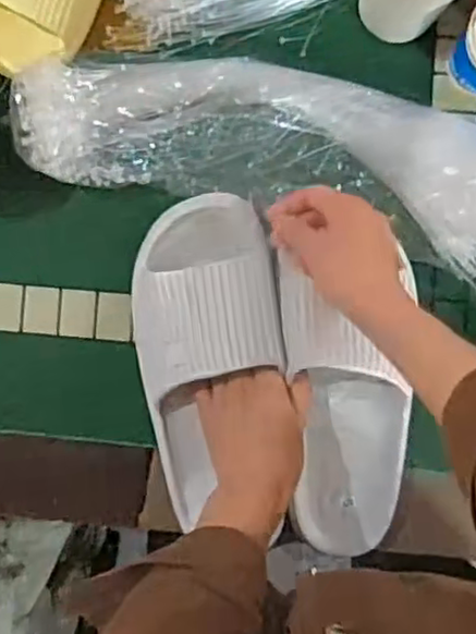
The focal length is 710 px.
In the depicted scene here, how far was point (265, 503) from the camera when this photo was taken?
491mm

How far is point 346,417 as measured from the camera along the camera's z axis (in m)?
0.600

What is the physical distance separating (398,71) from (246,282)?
0.721ft

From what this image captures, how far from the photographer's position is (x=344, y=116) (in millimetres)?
560

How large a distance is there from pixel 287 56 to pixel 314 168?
0.322 ft

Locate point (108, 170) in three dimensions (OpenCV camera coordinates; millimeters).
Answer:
(-104, -119, 554)

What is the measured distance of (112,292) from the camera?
59.4cm

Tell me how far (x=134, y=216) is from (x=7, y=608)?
0.419 metres

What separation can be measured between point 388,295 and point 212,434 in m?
0.180

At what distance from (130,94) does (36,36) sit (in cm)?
9.6

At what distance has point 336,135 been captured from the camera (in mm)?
568

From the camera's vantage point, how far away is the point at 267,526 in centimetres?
48.1

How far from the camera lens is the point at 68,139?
0.535m

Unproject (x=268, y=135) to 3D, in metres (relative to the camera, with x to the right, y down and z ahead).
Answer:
(0.024, -0.150, 0.573)

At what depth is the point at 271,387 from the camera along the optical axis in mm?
539

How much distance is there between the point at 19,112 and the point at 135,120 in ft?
0.295

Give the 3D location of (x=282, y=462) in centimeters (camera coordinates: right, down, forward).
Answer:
(3.0, 9.8, 51.2)

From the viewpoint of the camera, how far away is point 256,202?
1.951 ft
